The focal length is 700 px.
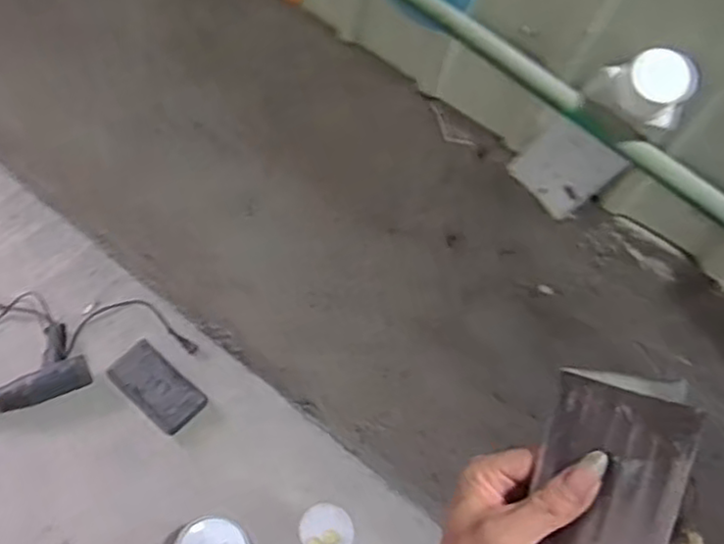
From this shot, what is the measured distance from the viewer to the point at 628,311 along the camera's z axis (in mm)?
835

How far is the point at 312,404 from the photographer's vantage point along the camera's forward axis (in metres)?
1.493

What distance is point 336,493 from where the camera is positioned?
1474 millimetres

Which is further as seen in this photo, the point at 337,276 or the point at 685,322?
the point at 337,276

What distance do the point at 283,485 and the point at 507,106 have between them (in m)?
0.993

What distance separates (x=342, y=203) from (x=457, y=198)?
0.654ft

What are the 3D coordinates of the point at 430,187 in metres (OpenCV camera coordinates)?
(0.080, -0.101, 0.895)

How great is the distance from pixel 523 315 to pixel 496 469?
0.524m

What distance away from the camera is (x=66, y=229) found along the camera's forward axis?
69.00 inches

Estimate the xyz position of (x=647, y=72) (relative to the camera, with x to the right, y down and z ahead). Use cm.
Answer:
(22.2, -15.7, 61.6)

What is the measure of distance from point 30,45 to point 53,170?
1.396 ft

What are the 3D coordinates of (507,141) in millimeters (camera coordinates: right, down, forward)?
(150, -135, 789)

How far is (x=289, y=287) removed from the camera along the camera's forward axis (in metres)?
1.237

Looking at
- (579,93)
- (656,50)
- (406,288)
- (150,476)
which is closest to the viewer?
(656,50)

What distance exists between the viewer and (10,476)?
1341 mm

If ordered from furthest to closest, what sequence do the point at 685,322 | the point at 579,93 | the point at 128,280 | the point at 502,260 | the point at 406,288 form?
the point at 128,280
the point at 406,288
the point at 502,260
the point at 685,322
the point at 579,93

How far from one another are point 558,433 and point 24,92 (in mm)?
1361

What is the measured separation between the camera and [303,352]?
1376mm

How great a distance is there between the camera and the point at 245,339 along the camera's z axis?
1.501m

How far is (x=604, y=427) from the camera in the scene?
15.47 inches

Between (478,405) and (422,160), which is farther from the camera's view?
(478,405)

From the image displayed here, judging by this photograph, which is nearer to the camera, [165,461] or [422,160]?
[422,160]

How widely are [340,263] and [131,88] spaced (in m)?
0.445
